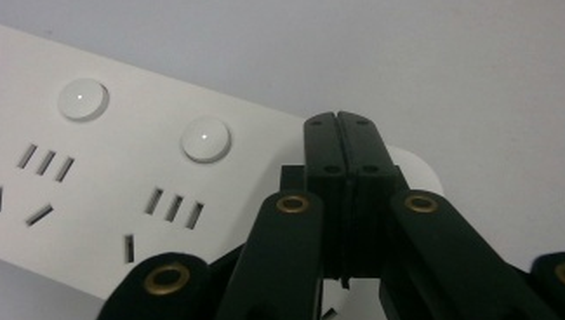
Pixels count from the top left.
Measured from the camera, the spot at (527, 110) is 0.147 metres away.
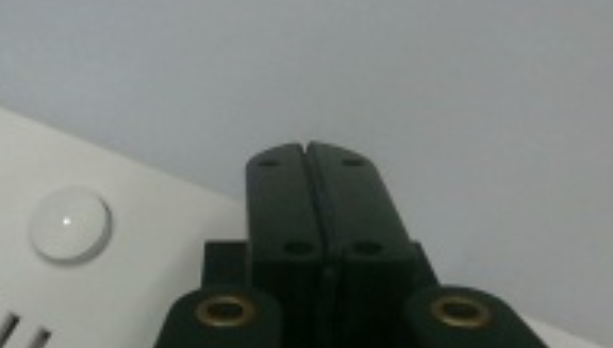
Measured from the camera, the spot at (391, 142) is 0.166 metres away.
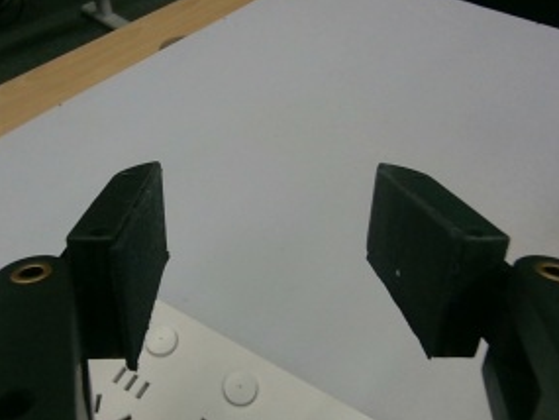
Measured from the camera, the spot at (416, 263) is 0.092 metres away.
